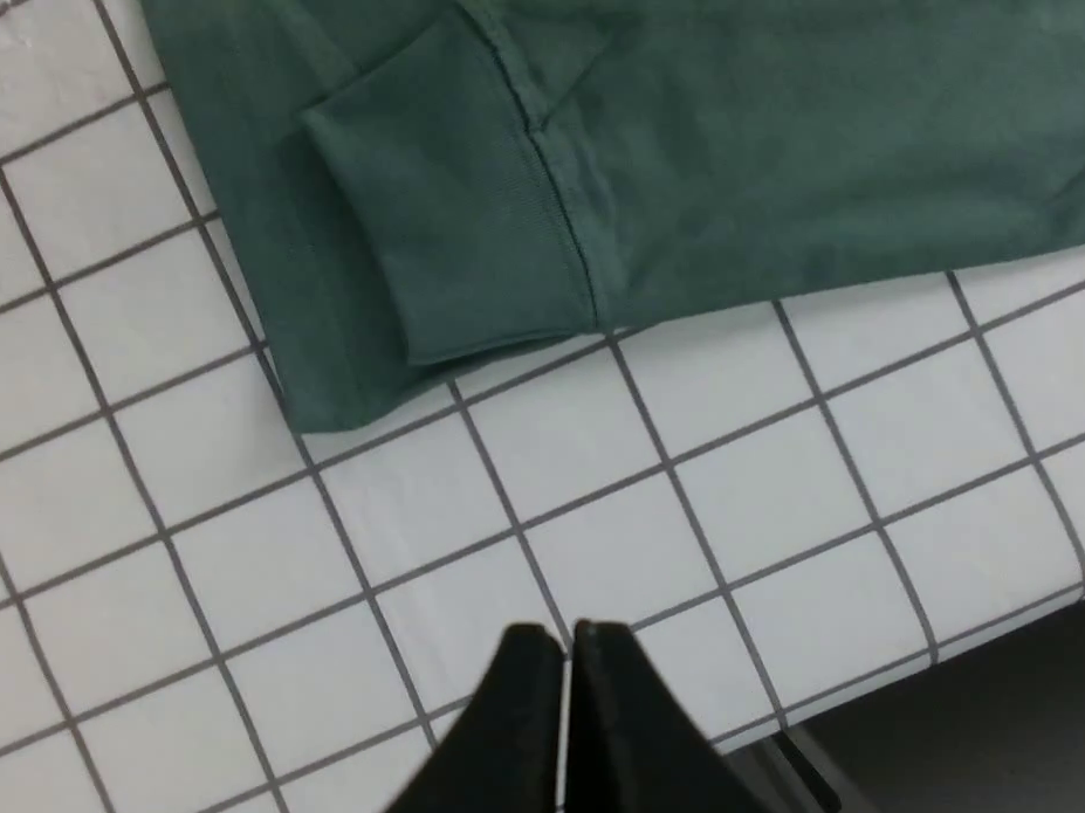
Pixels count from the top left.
the cuff_width ... 6 centimeters
camera depth of the cuff ... 30 centimeters
the cuff longest dimension ... 9 centimeters
